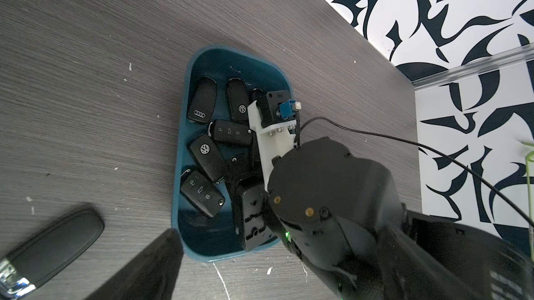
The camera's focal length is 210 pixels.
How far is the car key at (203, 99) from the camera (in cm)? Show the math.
Real span ~ 6.4 cm
Edge pixels: (196, 121), (211, 78)
Span in pixels = sqrt((211 - 196)**2 + (121 - 78)**2) = 46 px
Depth = focal length * real span / span in pixels = 210 * 6.4 / 46 = 29.2 cm
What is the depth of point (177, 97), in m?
0.299
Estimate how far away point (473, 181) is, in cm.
66.6
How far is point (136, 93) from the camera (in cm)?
27.0
